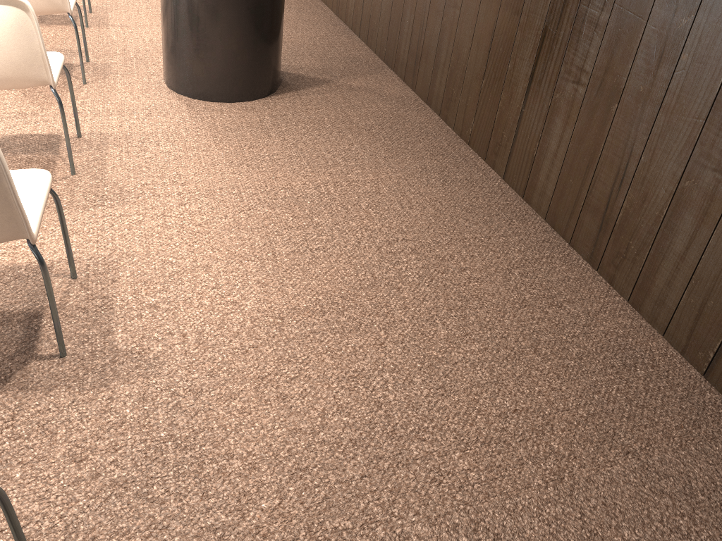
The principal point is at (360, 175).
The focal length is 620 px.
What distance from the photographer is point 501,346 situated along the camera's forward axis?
2.37m

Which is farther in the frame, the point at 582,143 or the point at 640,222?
the point at 582,143

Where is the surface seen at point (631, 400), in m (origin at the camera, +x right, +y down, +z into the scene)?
(0.97, 0.81, 2.21)

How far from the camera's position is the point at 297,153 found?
3537mm

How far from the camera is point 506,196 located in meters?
3.39

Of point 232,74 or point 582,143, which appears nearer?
point 582,143

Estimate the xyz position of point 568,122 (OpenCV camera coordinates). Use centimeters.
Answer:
(101, -25, 300)

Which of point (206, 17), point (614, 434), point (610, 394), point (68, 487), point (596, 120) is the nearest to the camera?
point (68, 487)

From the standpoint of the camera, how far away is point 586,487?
6.18 ft

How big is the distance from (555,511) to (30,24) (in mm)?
2695

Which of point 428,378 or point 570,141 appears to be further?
point 570,141

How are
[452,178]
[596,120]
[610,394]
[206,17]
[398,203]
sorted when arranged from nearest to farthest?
[610,394] → [596,120] → [398,203] → [452,178] → [206,17]

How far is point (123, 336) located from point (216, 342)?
0.33m

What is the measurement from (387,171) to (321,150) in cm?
42

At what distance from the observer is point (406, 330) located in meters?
2.38

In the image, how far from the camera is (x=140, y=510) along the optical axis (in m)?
1.66

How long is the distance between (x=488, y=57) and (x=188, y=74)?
188cm

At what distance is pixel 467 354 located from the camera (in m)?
2.31

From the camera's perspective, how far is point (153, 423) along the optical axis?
190 cm

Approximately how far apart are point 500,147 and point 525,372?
5.20 feet

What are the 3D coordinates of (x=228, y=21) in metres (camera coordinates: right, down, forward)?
(-0.81, -0.94, 3.77)

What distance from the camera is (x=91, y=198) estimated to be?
2.90m

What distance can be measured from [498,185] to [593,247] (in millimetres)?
735
